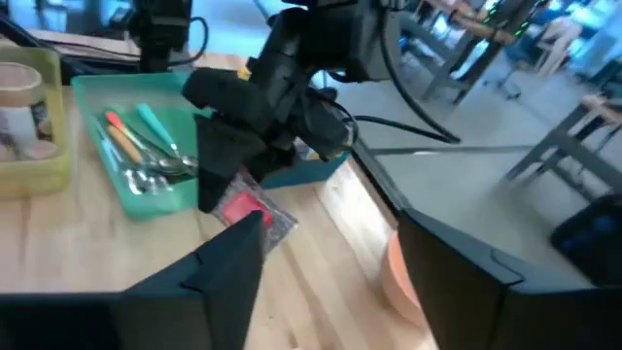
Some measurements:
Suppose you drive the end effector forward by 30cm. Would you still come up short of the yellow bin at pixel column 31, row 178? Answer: no
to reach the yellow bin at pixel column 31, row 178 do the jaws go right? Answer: no
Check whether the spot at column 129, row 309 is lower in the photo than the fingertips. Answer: yes
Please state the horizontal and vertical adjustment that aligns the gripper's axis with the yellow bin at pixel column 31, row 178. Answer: left by 33.6cm, down by 8.0cm
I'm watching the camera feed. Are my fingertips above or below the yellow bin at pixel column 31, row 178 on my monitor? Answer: below
